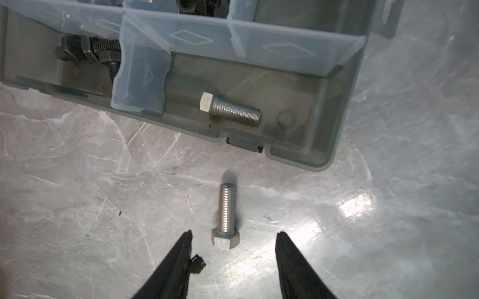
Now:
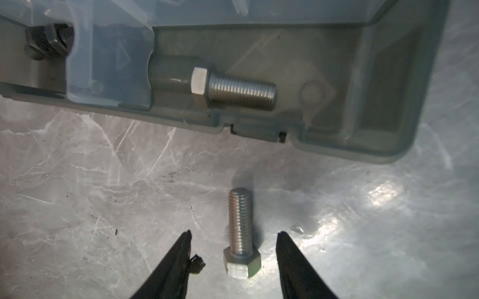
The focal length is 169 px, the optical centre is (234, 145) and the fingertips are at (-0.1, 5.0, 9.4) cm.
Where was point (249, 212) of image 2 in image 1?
[234, 202]
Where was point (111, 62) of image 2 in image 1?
[141, 79]
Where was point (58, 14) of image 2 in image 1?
[91, 29]
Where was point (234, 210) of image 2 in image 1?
[223, 199]
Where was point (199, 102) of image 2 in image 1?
[203, 115]
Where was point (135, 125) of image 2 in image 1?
[147, 125]
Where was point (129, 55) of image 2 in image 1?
[152, 73]
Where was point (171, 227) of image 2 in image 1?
[170, 211]
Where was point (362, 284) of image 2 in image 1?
[311, 258]
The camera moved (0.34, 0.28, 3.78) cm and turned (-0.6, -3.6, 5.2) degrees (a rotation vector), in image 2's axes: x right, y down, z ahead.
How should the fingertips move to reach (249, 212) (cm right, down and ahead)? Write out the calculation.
Same point in image 1: (234, 202)
Lens distortion: small
Corrected for the turn = (234, 202) rotated by (0.6, 3.6, -5.2) degrees = (250, 199)
Shift in y = 199 - 212 = -13 px
Pixels from centre = 199 - 145 = 54 px
Depth = (focal length * move down - pixels from centre * move ahead) / shift = (169 * 0.28 - 54 * 3.78) / (-13) = (47.32 - 204.12) / (-13) = -156.8 / (-13) = 12.1 cm
Right of the camera ~ 1.1 cm
Down from the camera ~ 4.6 cm
From the fingertips = (right, down, depth) - fingertips = (1.1, 4.6, 12.1) - (-0.1, 5.0, 9.4) = (1.2, -0.4, 2.7) cm
Would closing now pinch that exact spot? no
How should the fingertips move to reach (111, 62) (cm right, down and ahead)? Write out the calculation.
Same point in image 1: (141, 79)
Lens distortion: small
Corrected for the turn = (141, 79) rotated by (0.6, 3.6, -5.2) degrees = (149, 87)
Shift in x = 149 - 111 = 38 px
Pixels from centre = 149 - 234 = -85 px
Depth = (focal length * move right - pixels from centre * move ahead) / shift = (169 * 0.34 - (-85) * 3.78) / 38 = (57.46 - (-321.3)) / 38 = 378.76 / 38 = 10.0 cm
Right of the camera ~ -7.2 cm
Down from the camera ~ -4.6 cm
From the fingertips = (right, down, depth) - fingertips = (-7.2, -4.6, 10.0) - (-0.1, 5.0, 9.4) = (-7.1, -9.6, 0.6) cm
Would closing now pinch that exact spot? no
